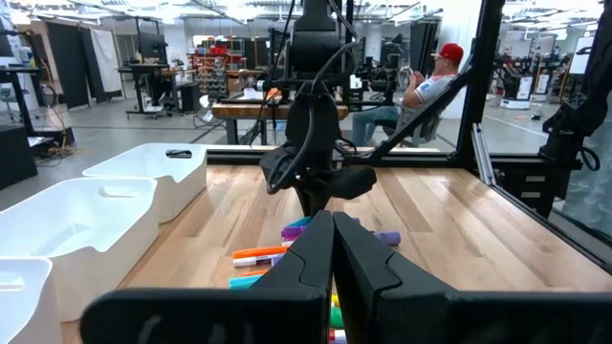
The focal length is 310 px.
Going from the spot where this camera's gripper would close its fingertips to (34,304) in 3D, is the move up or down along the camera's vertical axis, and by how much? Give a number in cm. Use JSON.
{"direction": "down", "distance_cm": 8.4}

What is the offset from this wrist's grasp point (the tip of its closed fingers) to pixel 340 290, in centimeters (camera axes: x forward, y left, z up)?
(-2.0, 0.1, -1.4)

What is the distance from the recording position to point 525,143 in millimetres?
3125

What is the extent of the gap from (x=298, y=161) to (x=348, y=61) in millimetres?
139

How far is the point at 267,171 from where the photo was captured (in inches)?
16.85

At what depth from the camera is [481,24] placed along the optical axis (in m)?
0.649

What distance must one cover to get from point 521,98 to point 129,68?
5543mm

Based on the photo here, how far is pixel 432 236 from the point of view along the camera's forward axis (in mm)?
463

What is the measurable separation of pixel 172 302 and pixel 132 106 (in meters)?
5.823

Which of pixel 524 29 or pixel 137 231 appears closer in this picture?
pixel 137 231

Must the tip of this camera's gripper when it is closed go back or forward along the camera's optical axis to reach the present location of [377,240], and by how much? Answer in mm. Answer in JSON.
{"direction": "back", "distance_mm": 27}

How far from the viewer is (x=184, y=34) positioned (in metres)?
4.497

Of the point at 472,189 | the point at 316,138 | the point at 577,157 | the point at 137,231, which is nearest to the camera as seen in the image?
the point at 316,138

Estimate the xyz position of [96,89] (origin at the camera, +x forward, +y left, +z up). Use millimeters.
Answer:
(4372, 3018, 1223)

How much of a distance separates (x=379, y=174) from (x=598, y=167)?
0.552m

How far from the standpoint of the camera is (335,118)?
35.1 cm

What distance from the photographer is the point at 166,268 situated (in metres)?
0.389

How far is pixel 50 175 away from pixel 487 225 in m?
3.590

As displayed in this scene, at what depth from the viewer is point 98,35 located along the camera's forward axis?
4265 millimetres

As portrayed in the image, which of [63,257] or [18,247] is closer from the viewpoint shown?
[63,257]

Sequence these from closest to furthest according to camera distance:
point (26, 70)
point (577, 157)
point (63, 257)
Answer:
1. point (63, 257)
2. point (577, 157)
3. point (26, 70)

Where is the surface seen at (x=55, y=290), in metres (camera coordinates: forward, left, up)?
(0.267, 0.219, -0.100)

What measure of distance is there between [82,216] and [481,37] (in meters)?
0.815

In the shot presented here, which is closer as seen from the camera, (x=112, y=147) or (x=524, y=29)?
(x=112, y=147)

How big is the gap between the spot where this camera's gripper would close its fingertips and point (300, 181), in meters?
0.315

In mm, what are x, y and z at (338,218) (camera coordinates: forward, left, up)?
(101, -10, -14)

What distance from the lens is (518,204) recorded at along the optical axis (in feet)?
1.863
